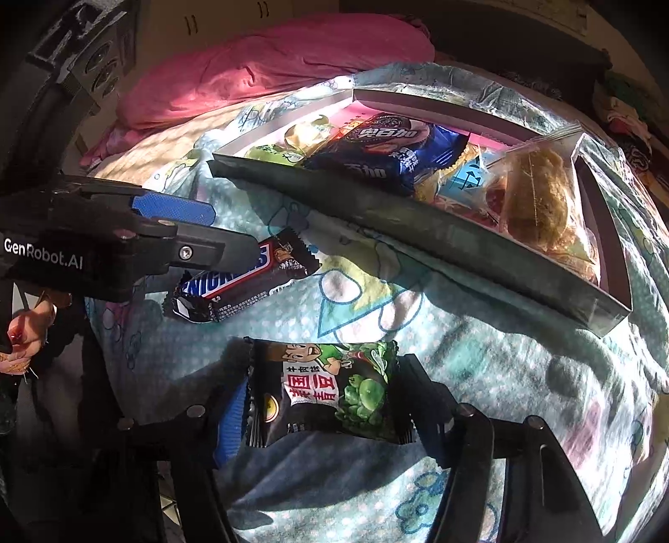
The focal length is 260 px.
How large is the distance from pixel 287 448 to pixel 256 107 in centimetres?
42.2

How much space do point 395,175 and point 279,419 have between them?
0.112 metres

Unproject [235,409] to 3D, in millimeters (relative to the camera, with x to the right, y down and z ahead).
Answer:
(-34, 47, 75)

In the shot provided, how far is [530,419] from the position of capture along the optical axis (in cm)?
5.6

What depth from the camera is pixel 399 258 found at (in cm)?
13.9

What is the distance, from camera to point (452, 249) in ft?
0.381

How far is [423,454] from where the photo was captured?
0.265 ft

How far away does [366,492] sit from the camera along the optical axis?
0.073 metres

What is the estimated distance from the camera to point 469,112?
23.0 cm

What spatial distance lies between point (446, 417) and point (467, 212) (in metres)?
0.125

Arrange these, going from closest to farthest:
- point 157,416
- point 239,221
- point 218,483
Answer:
point 218,483, point 157,416, point 239,221

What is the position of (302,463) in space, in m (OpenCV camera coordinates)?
(-0.013, 0.077, 0.083)

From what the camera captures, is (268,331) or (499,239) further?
(268,331)

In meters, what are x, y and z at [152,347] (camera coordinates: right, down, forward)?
(-0.113, 0.045, 0.126)

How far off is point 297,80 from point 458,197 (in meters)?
0.604

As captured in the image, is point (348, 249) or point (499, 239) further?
point (348, 249)

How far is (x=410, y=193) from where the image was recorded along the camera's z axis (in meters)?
0.113

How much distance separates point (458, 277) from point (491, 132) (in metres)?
0.228

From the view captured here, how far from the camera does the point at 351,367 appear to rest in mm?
95

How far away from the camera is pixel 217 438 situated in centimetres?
5.8

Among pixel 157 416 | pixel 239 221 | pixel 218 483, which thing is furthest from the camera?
pixel 239 221

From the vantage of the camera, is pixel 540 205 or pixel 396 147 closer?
pixel 540 205

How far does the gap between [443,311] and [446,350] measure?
20mm
